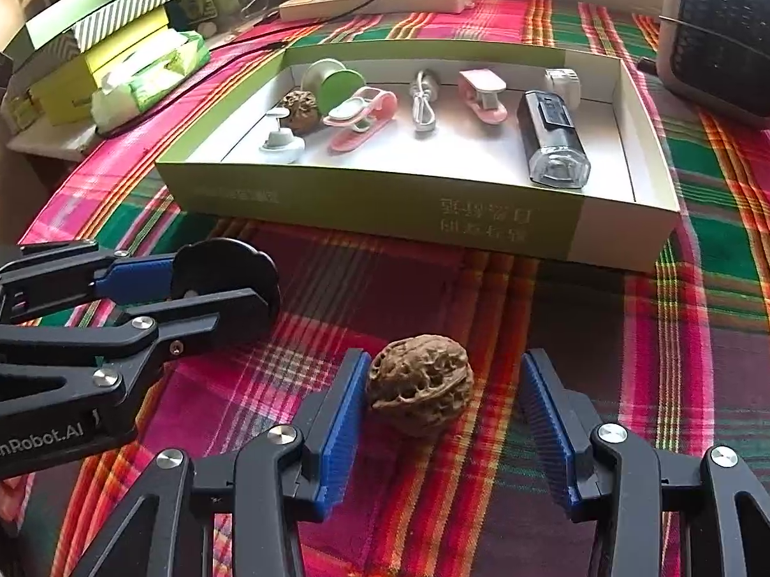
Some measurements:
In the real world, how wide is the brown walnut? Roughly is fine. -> roughly 3 centimetres
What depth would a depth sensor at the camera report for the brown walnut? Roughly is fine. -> roughly 10 centimetres
